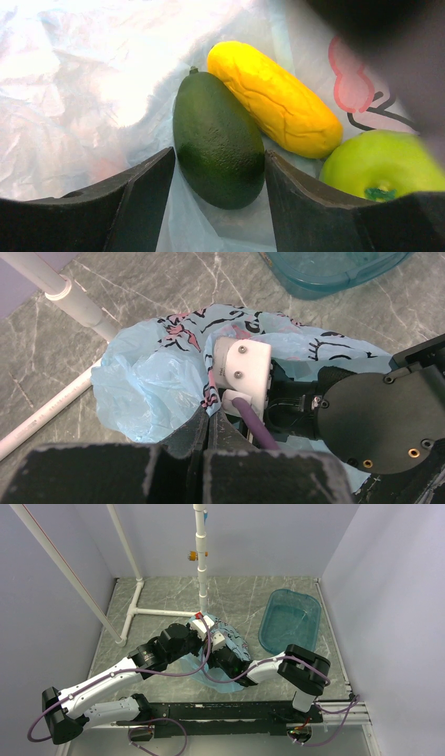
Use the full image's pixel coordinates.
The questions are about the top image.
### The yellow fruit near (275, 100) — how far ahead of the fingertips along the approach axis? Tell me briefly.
Around 0.9 in to go.

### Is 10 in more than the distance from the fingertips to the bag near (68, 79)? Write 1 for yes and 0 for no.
1

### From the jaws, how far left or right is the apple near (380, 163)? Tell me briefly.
Best guess: 3.5 in to the right.

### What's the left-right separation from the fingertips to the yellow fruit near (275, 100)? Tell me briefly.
Should be 1.4 in to the right.

